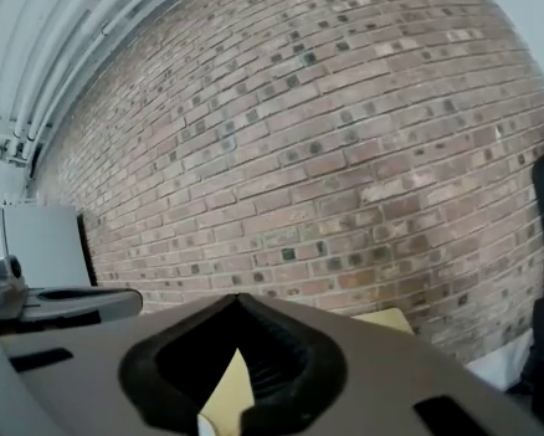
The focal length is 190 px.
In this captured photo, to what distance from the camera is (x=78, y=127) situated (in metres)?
0.891

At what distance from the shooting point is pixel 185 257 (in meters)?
0.708

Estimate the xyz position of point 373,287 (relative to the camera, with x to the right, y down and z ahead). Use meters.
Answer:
(0.312, 0.213, 0.545)

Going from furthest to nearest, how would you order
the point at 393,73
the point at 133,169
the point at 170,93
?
1. the point at 133,169
2. the point at 170,93
3. the point at 393,73

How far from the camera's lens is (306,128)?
541 millimetres

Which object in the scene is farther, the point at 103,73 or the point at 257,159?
the point at 103,73

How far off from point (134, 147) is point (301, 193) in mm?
821

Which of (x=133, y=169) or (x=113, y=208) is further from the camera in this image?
(x=113, y=208)

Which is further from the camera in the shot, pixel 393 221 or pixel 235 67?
pixel 235 67

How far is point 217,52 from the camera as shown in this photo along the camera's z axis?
56.9 centimetres

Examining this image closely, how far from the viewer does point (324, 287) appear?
584mm

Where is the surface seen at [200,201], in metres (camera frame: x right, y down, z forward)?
(-0.265, -0.058, 0.661)

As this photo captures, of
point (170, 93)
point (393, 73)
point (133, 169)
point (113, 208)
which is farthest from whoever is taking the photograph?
point (113, 208)

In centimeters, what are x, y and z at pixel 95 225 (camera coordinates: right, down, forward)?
(-113.0, 7.7, 89.1)

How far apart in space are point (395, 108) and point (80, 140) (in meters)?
1.878

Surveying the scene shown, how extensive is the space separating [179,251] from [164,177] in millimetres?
325

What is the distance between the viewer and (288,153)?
563mm

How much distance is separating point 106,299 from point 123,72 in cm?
134.7

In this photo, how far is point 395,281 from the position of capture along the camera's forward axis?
526 mm

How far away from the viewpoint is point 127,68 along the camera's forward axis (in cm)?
70.2

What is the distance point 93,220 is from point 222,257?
3.285 feet

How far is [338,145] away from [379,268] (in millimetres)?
381

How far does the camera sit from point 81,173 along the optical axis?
903 mm
